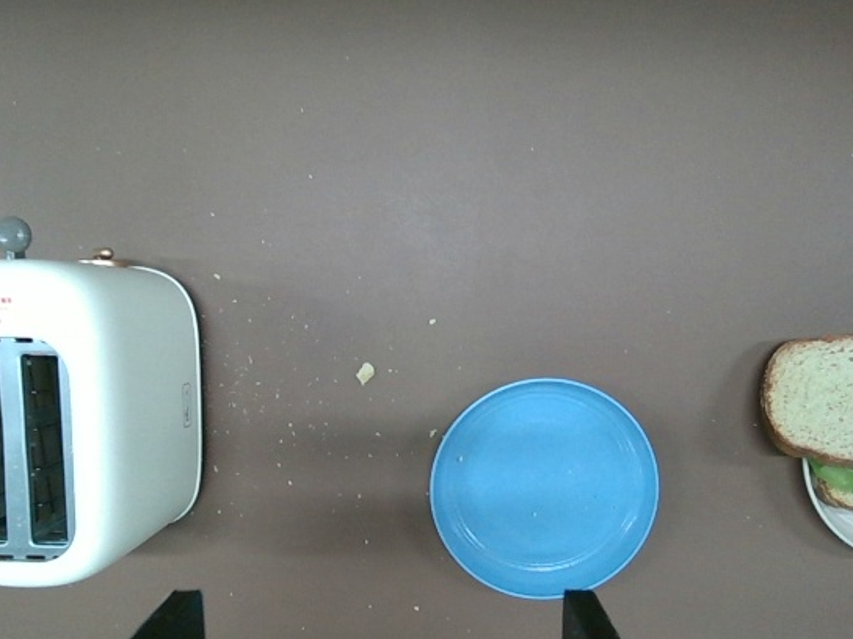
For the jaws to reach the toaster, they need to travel 22.4 cm left, 2.9 cm up and 22.9 cm forward.
